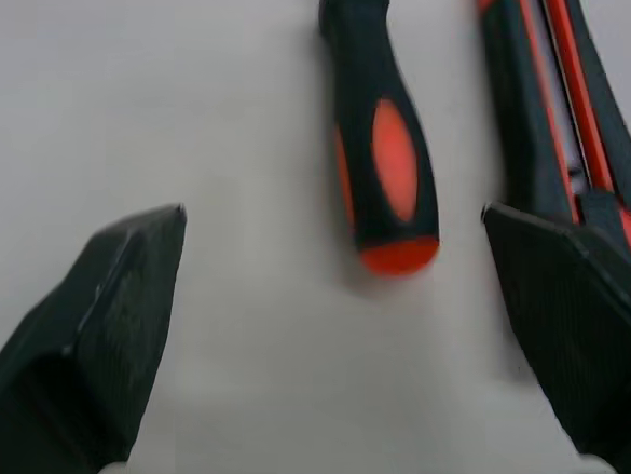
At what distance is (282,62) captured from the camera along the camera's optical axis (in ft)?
0.502

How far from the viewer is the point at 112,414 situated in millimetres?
62

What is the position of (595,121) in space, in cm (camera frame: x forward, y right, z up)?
(14.0, 9.4, 3.9)

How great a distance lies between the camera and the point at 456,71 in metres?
0.152

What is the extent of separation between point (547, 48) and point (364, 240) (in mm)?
105

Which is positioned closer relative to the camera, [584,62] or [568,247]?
[568,247]

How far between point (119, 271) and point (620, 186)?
0.476ft

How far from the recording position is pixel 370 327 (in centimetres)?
12.5

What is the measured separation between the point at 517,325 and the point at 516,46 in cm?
11.2

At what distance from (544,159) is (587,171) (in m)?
0.017

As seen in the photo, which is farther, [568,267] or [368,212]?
[368,212]

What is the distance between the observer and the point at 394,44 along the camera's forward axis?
15.5cm

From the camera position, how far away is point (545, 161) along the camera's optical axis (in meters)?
0.134

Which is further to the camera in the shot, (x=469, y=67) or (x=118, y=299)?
(x=469, y=67)

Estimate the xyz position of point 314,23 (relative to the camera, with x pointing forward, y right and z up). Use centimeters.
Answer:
(15.7, 0.0, 8.0)

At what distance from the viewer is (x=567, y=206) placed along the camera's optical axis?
128mm

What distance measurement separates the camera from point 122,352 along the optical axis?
6.4 centimetres

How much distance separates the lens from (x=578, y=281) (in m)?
0.065

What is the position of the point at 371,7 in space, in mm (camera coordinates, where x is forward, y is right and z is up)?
(146, 20, 81)

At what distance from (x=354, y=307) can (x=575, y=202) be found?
0.077 m
